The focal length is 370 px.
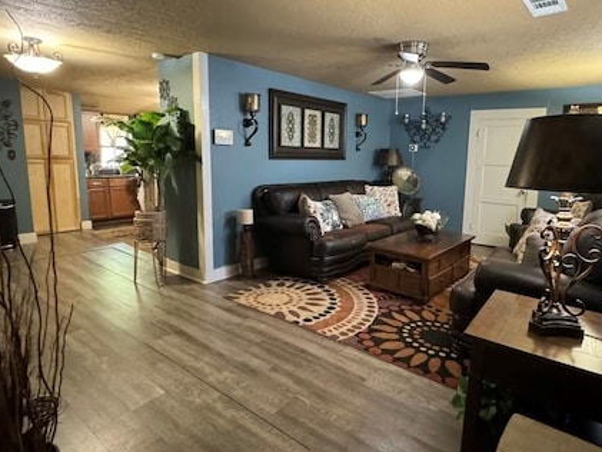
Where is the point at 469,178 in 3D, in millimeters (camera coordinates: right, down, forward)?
(2591, -735, 5316)

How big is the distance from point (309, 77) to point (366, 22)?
2.06m

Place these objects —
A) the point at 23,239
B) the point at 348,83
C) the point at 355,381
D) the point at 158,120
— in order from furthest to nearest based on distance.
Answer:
the point at 23,239 > the point at 348,83 > the point at 158,120 > the point at 355,381

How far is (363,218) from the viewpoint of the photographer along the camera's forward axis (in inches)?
181

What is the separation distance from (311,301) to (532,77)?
137 inches

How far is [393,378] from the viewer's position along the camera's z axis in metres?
2.18

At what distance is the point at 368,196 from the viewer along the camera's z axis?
4861 mm

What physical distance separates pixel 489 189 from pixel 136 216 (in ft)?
15.1

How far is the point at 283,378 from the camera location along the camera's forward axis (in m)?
2.24

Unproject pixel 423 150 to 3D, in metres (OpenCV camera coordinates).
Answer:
(2.06, -1.24, 5.83)

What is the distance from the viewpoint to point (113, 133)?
27.5ft

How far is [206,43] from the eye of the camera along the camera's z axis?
320cm

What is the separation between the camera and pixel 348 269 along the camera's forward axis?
4.02 metres

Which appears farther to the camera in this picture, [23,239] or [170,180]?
[23,239]

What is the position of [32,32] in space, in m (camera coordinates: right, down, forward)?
(-2.04, -1.51, 3.10)

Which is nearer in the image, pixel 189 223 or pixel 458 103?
pixel 189 223

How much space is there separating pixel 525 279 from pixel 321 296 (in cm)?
192

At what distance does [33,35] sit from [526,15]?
3693mm

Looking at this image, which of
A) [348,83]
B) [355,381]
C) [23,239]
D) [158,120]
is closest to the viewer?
[355,381]

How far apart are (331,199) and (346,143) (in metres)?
1.34

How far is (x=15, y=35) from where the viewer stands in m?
3.32

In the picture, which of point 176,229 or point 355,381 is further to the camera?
point 176,229

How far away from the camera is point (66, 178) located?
625cm
